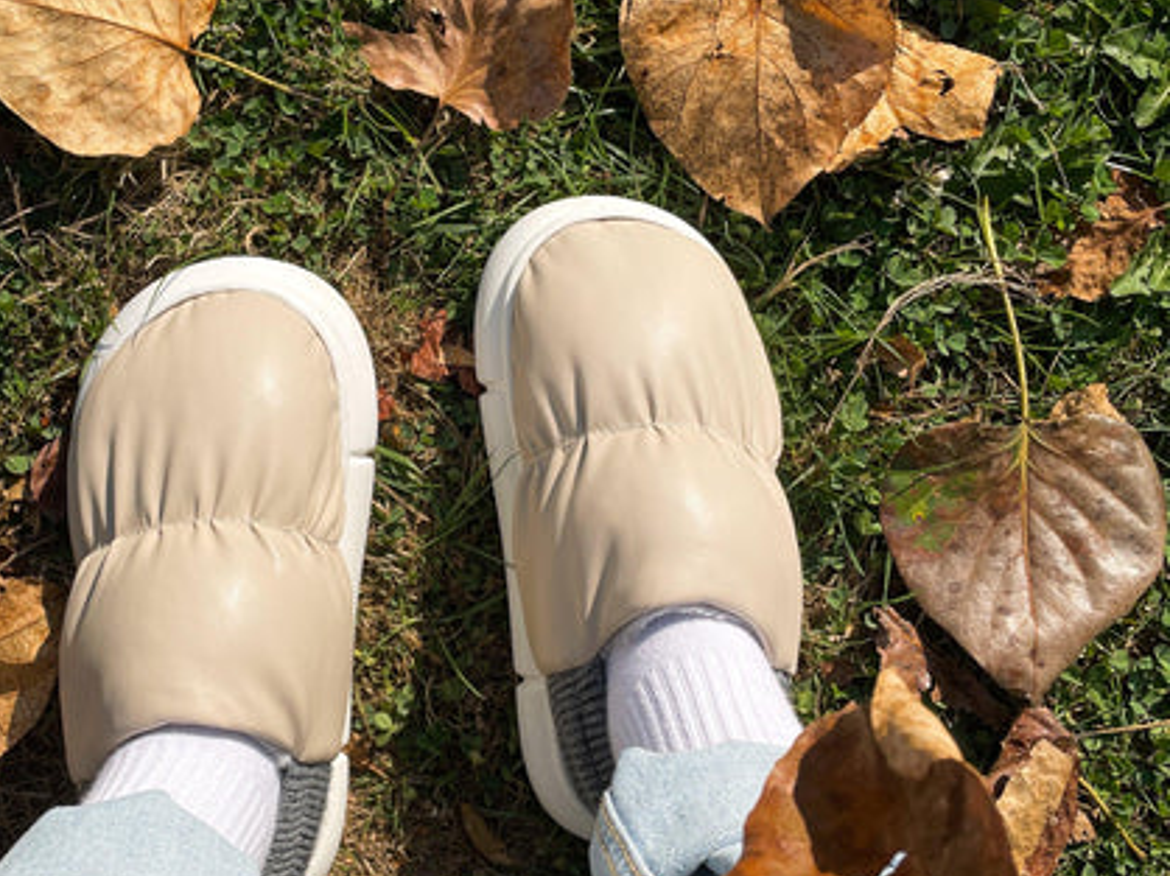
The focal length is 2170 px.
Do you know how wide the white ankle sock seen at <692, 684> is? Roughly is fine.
around 0.07 m
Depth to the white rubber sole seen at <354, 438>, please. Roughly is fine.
around 0.85 m
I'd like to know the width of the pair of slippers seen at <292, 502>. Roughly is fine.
around 0.28 m
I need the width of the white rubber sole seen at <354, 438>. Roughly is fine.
around 0.13 m
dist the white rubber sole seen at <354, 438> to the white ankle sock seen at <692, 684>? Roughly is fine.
around 0.17 m
